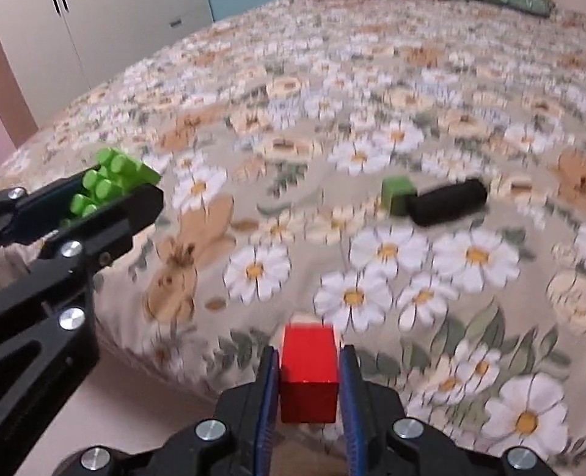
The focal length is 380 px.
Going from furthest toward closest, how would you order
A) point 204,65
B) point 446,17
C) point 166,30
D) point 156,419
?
1. point 166,30
2. point 446,17
3. point 204,65
4. point 156,419

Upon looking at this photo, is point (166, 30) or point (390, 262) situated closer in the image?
point (390, 262)

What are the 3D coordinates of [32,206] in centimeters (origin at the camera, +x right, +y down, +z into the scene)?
(-9.8, -1.4, 11.7)

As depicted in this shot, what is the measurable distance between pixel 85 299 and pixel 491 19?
1.525m

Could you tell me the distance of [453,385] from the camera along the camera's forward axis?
24.6 cm

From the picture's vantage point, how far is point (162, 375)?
0.390 m

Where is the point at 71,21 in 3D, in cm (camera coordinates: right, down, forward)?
(-123.4, -123.1, 156.5)

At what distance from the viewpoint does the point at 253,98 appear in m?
0.657

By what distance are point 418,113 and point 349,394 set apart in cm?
53.4

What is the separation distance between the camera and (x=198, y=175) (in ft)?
1.591

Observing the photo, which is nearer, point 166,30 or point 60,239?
point 60,239

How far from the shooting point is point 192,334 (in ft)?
1.113

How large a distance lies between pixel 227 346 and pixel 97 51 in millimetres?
2200

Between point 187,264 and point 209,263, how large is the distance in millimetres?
28

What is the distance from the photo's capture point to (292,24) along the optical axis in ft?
3.963

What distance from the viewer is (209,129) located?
0.591m

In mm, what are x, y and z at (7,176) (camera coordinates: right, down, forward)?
(-680, -161, 695)

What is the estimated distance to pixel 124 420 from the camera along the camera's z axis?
801mm

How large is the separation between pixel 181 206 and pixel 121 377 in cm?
69.1

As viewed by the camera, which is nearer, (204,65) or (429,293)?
(429,293)

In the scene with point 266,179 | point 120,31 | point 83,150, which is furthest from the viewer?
point 120,31

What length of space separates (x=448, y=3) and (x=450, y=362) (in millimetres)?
1648

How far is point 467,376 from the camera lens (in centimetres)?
24.4
